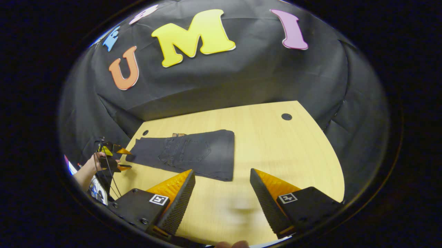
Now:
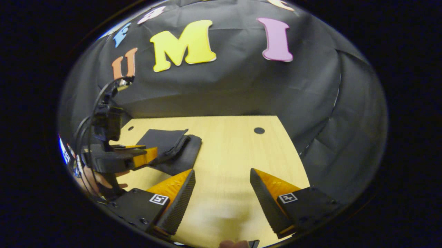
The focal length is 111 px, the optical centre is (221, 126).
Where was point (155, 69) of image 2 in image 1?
[165, 64]
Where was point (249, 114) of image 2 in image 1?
[272, 102]
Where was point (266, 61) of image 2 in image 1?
[286, 49]
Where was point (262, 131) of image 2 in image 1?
[289, 116]
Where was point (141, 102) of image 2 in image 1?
[152, 103]
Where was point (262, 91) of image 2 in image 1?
[284, 78]
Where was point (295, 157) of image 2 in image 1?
[324, 139]
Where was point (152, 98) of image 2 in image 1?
[165, 96]
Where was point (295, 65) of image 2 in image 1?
[309, 53]
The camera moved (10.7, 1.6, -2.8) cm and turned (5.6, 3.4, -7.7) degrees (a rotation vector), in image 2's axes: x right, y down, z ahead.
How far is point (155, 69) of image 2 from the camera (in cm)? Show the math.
Same point in image 1: (165, 64)
Lens distortion: too large to triangulate
Estimated depth: about 45.3 cm
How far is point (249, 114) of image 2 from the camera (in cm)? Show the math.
Same point in image 1: (272, 102)
Lens distortion: too large to triangulate
Estimated depth: about 61.8 cm
